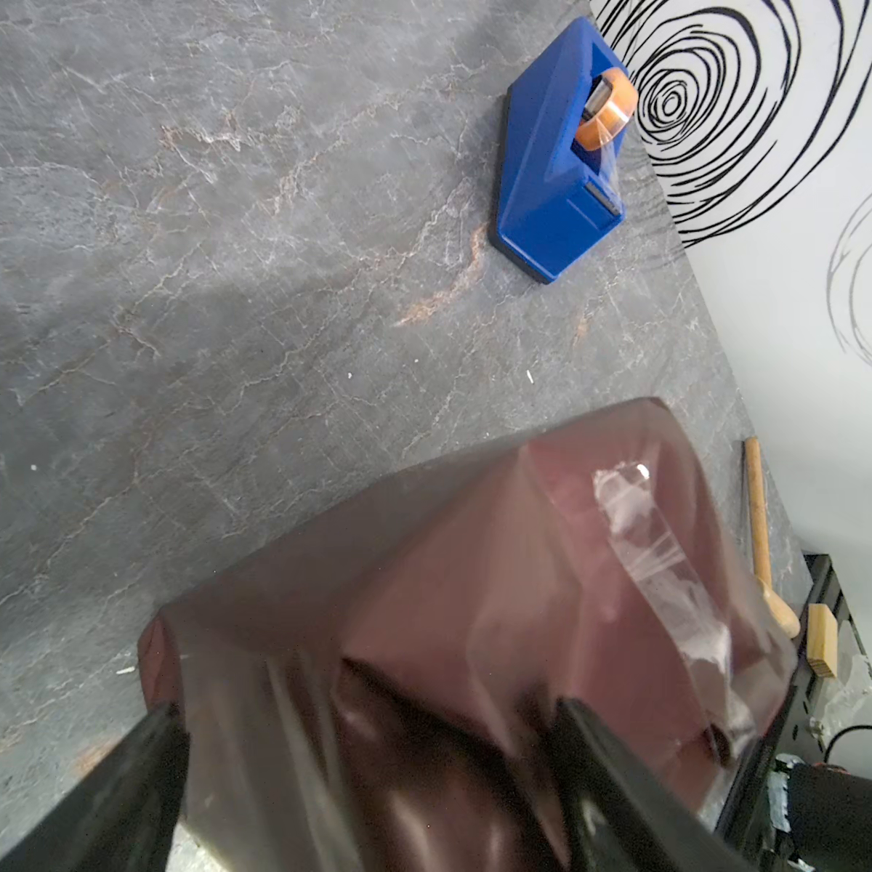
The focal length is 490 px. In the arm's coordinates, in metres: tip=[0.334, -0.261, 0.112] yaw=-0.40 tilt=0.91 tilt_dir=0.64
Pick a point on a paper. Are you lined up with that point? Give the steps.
Paper: at (470, 573)
Going straight down, the gripper lands at: (370, 717)
Error right in the image ≈ 0.012 m
Error up in the image ≈ 0.026 m
Image right, in the arm's axes = (cos(yaw), sin(yaw)) = (cos(-0.40), sin(-0.40)) = (0.921, -0.389)
Image up, in the arm's axes = (-sin(yaw), cos(yaw)) = (0.389, 0.921)
Move = error right × image right + error up × image up = 0.012 × (0.921, -0.389) + 0.026 × (0.389, 0.921) = (0.021, 0.019) m
Target = tip + move = (0.334, -0.261) + (0.021, 0.019) = (0.355, -0.242) m
Distance to move = √(0.021² + 0.019²) = 0.028 m
Lined up (within 0.02 m)? 0.028 ≥ 0.02, so no
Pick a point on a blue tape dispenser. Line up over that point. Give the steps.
Blue tape dispenser: at (554, 150)
Going straight down, the gripper lands at: (370, 717)
Error right in the image ≈ 0.179 m
Error up in the image ≈ 0.274 m
Image right, in the arm's axes = (cos(yaw), sin(yaw)) = (cos(-0.40), sin(-0.40)) = (0.921, -0.389)
Image up, in the arm's axes = (-sin(yaw), cos(yaw)) = (0.389, 0.921)
Move = error right × image right + error up × image up = 0.179 × (0.921, -0.389) + 0.274 × (0.389, 0.921) = (0.271, 0.183) m
Target = tip + move = (0.334, -0.261) + (0.271, 0.183) = (0.605, -0.078) m
Distance to move = √(0.271² + 0.183²) = 0.327 m
Lined up already (within 0.02 m)? 0.327 ≥ 0.02, so no
